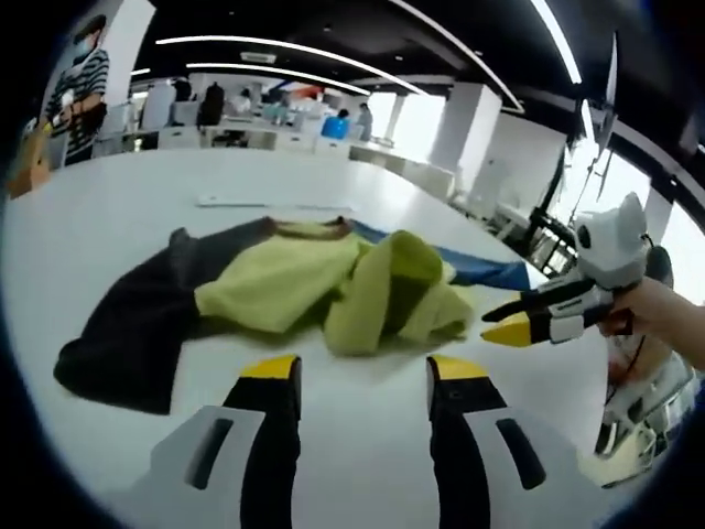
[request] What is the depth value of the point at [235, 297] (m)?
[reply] 0.154 metres, roughly.
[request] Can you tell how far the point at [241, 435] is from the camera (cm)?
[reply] I'd say 4.9 centimetres.
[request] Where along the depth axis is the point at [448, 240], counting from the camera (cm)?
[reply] Somewhere near 46.3 centimetres.
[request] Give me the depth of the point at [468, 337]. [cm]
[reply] It's about 23.0 centimetres away.
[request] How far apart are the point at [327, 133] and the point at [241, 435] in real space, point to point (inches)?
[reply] roughly 99.6 inches
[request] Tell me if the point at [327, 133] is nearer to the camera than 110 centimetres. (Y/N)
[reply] N.
